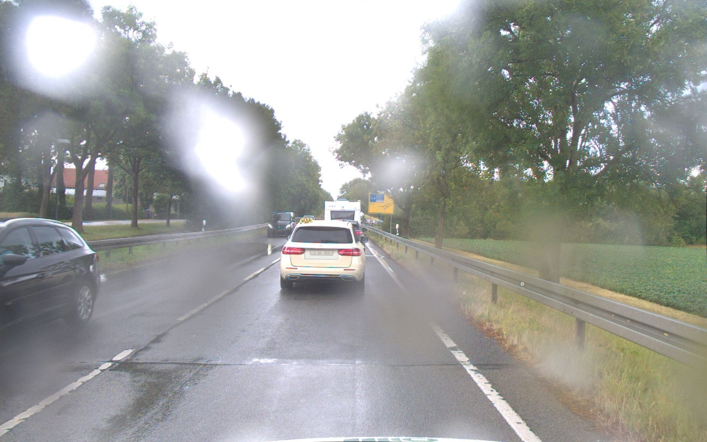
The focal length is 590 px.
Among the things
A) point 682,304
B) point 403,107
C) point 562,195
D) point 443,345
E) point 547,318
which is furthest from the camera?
point 403,107

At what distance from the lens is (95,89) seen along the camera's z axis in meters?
30.6

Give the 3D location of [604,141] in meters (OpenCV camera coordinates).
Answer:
(5.07, -1.49, 12.28)

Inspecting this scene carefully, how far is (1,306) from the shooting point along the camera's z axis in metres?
6.18

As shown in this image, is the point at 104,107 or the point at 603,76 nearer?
the point at 603,76

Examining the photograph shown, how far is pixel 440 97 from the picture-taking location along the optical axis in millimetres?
14330

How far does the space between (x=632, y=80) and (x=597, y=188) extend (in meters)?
2.27

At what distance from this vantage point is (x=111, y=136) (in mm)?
38389

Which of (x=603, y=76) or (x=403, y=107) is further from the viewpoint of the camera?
(x=403, y=107)

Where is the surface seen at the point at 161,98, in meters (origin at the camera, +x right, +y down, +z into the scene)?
(-12.41, -7.10, 37.19)

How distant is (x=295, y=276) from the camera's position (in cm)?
1194

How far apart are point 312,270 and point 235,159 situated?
36128 mm

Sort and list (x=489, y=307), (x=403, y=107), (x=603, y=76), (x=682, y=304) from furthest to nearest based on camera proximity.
(x=403, y=107), (x=682, y=304), (x=603, y=76), (x=489, y=307)

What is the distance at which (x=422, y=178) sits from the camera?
33.7 metres

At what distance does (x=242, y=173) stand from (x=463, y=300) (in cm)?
3745

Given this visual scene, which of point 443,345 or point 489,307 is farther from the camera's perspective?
point 489,307

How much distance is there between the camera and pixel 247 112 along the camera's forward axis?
145 ft

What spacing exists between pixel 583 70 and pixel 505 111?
13.4 ft

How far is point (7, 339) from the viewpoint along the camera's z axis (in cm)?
633

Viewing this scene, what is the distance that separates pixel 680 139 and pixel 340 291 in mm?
7370

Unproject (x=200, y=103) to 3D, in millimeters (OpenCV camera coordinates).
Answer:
(-11569, -7935, 43444)

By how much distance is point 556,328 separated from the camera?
28.6 feet

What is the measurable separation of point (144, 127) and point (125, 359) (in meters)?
31.9
